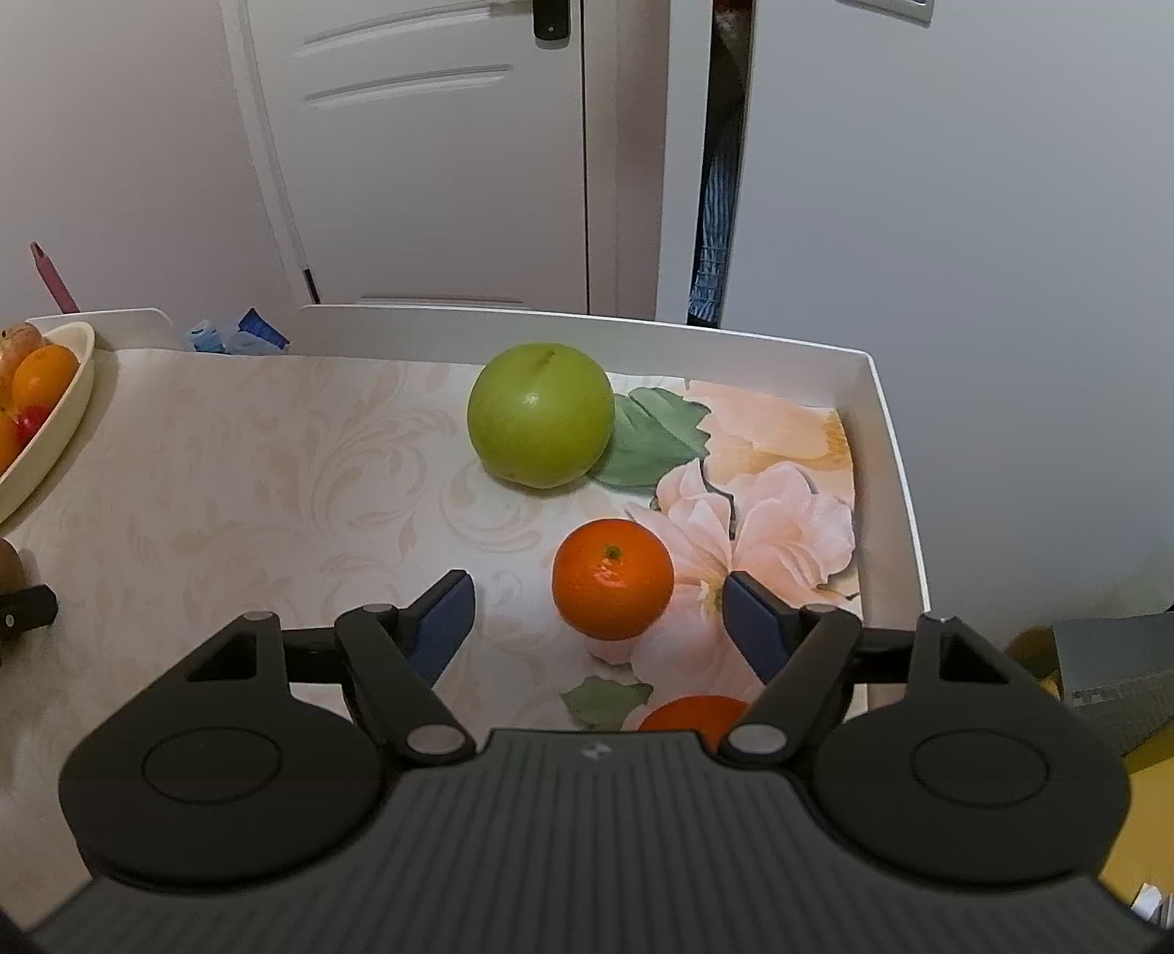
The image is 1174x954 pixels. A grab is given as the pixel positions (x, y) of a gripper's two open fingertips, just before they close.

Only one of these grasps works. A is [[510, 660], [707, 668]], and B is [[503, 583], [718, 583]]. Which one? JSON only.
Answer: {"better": "B", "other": "slips"}

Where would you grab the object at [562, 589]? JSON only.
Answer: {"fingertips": [[519, 590], [704, 598]]}

